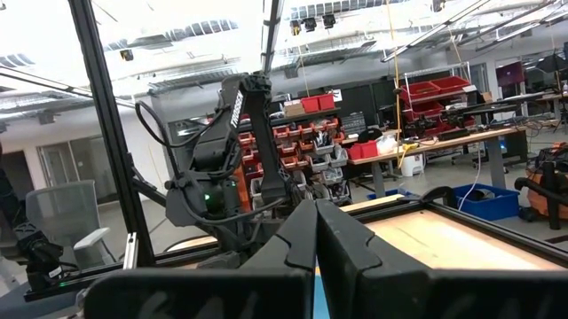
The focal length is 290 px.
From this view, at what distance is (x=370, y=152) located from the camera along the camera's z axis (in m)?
2.34

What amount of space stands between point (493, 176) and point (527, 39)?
3.68 metres

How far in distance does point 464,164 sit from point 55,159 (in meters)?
6.36

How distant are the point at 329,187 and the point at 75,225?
179.7 centimetres

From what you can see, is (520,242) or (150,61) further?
(150,61)

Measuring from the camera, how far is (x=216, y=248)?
709mm

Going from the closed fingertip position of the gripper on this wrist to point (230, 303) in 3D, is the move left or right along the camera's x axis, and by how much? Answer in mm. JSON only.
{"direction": "left", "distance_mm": 17}

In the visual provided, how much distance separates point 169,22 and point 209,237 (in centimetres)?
360.7

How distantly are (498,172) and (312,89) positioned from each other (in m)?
3.05

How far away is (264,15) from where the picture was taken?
370.2 cm

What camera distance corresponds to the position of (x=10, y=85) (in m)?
3.88

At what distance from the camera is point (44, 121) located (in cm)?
461.7

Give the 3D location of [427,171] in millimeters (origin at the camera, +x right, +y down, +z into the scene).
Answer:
(2056, 155, 4116)

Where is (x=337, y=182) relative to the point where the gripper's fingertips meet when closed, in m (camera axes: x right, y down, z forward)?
(0.406, 0.151, 2.166)

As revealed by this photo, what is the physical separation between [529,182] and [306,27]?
315.4 centimetres

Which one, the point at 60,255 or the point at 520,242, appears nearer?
the point at 520,242

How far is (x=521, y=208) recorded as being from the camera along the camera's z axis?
2.31m

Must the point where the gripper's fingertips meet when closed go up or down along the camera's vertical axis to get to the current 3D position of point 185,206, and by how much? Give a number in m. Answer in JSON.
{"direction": "down", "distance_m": 0.044}

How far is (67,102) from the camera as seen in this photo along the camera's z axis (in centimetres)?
463.2

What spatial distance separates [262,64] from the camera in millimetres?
4853

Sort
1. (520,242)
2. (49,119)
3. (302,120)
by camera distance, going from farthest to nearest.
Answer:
1. (49,119)
2. (302,120)
3. (520,242)

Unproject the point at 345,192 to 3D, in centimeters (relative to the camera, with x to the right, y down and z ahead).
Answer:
(49.2, 26.1, 233.0)

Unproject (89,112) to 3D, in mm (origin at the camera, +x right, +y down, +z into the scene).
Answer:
(-3265, -812, 4709)

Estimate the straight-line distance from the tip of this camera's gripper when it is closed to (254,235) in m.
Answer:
0.36

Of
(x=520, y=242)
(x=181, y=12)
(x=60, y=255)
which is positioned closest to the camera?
(x=520, y=242)

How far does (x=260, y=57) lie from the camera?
475.4 cm

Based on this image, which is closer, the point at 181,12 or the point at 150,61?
the point at 181,12
